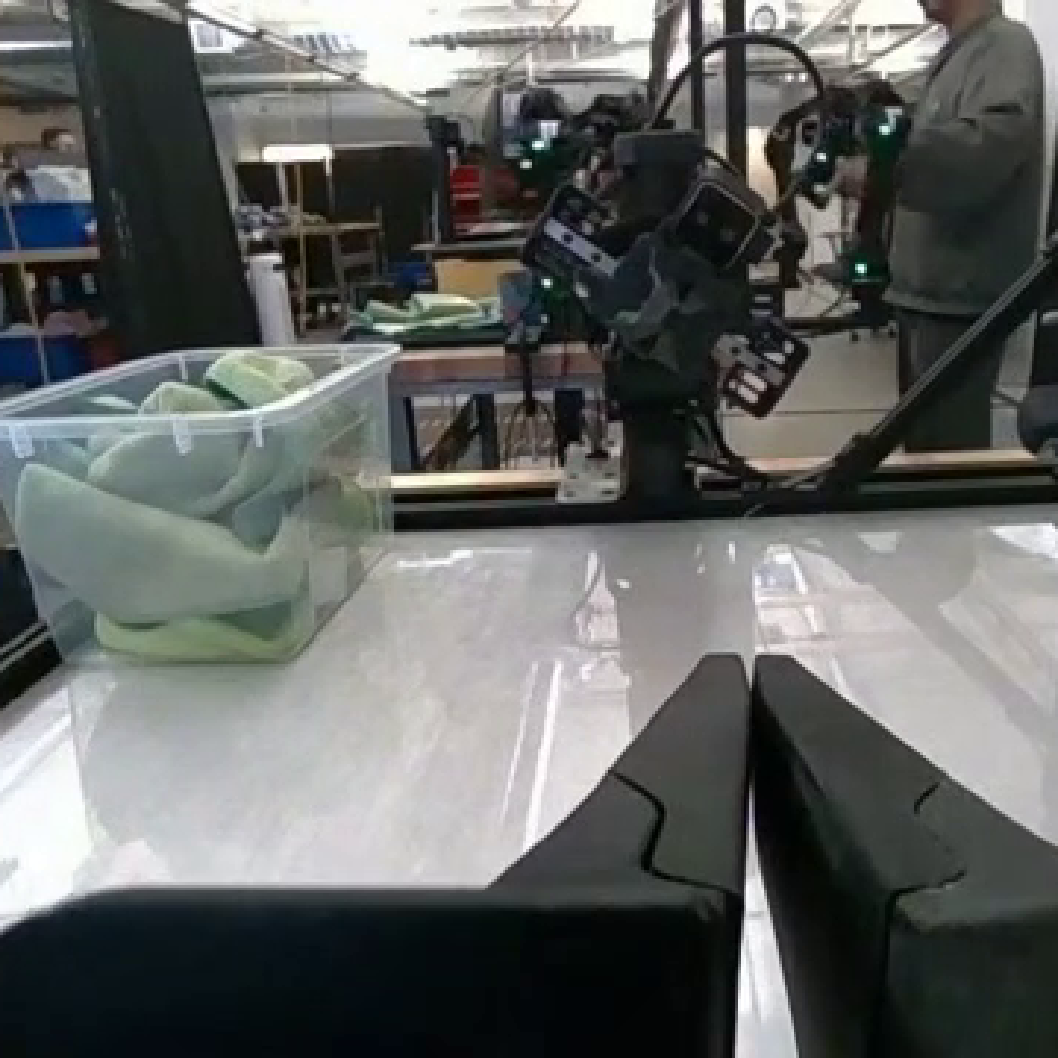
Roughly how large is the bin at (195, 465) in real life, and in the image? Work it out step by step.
Physical size ~ 23.8 cm
Edge pixels: (7, 514), (389, 499)
Size in the image = sqrt((389 - 7)**2 + (514 - 499)**2) = 382 px
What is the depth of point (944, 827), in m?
0.066
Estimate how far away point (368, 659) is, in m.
0.561
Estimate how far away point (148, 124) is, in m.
3.136
